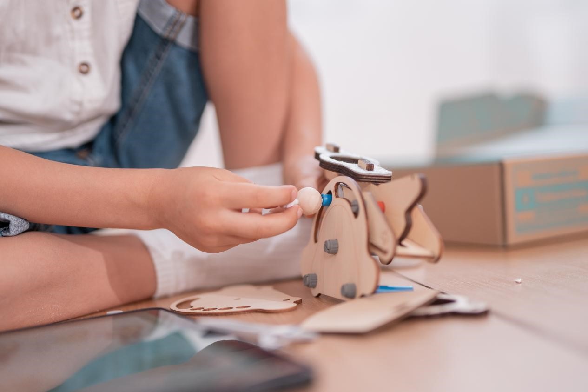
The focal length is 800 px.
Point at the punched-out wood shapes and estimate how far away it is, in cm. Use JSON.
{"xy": [236, 301], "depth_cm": 67.4}
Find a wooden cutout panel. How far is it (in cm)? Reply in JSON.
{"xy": [370, 309], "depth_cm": 57.2}
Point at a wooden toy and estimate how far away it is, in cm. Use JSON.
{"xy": [364, 225], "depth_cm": 60.0}
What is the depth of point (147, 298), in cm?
75.2
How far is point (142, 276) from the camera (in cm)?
73.8
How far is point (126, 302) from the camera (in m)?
0.73
